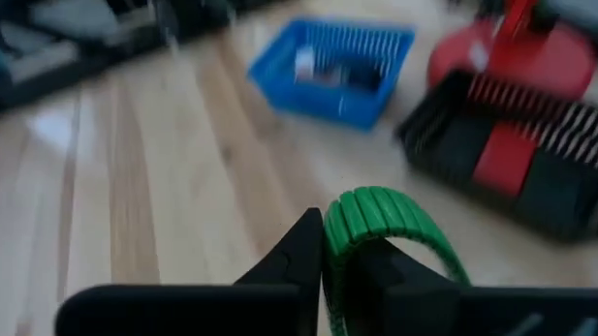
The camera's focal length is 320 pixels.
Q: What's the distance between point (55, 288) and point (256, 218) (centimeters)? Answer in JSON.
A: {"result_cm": 20.0}
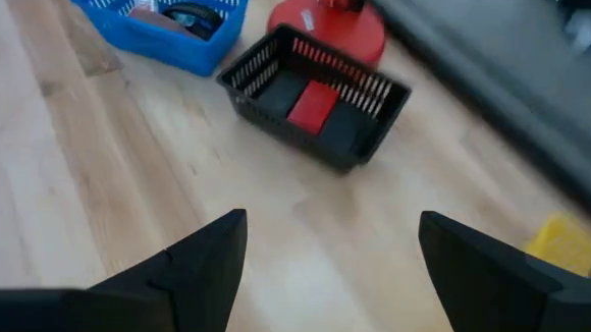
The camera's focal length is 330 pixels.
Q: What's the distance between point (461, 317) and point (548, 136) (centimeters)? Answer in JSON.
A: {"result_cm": 41.6}
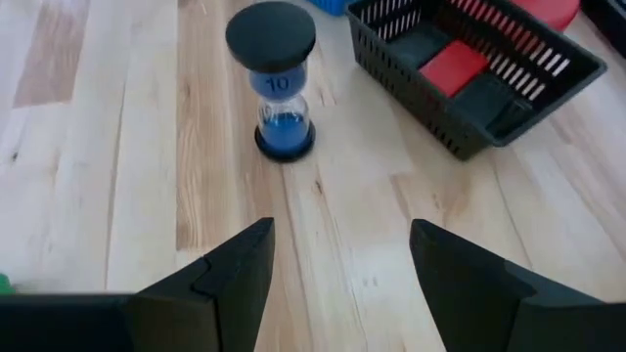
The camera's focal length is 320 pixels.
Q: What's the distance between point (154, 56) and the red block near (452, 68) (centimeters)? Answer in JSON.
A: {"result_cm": 26.2}
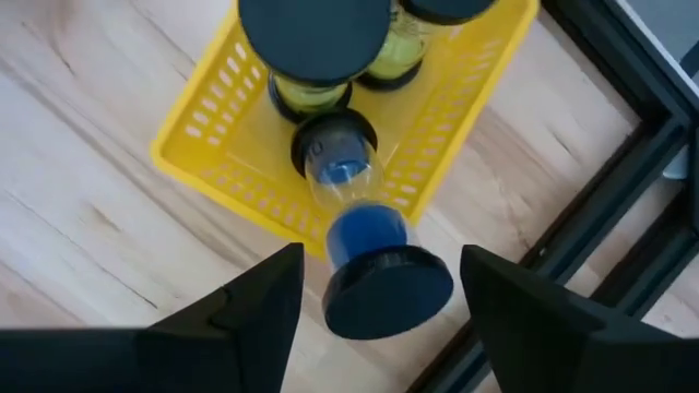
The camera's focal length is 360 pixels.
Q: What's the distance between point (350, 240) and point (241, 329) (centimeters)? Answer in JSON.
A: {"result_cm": 6.9}
